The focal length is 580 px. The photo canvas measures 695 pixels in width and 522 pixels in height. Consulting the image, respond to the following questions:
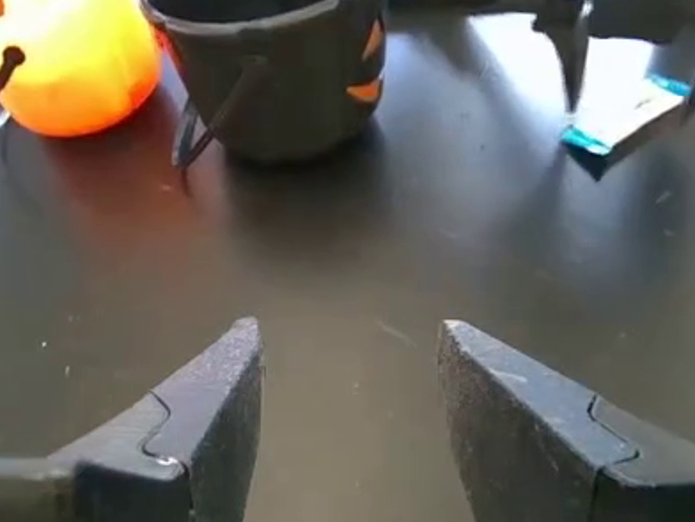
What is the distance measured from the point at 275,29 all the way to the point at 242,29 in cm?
2.0

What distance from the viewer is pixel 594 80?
467 mm

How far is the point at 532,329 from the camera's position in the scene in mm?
347

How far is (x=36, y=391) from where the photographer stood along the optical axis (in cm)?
35.1

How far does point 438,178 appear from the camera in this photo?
42.4 centimetres

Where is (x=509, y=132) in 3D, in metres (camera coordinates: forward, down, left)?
(0.445, -0.097, -0.120)

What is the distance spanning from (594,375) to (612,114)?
0.208 meters

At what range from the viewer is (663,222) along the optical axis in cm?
38.2

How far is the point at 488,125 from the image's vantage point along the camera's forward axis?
0.452m

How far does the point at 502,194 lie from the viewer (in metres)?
0.410

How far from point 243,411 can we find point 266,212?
34.3cm

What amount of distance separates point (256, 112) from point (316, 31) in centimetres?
7.3

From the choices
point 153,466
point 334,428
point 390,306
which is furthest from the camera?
point 390,306

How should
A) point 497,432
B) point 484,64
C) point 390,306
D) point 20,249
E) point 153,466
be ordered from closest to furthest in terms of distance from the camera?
point 153,466 → point 497,432 → point 390,306 → point 20,249 → point 484,64

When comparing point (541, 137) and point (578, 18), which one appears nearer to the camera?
point (578, 18)

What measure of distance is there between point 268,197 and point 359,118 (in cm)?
8.9

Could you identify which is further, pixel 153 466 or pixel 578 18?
pixel 578 18

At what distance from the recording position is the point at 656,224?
1.254 ft

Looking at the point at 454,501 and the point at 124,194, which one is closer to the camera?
the point at 454,501

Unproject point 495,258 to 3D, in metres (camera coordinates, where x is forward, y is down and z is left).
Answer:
(0.379, -0.002, -0.093)

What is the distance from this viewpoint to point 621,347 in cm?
33.6

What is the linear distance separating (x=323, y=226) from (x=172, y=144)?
0.169 meters

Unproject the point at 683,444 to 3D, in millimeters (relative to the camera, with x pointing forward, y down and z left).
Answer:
(66, 20, -36)
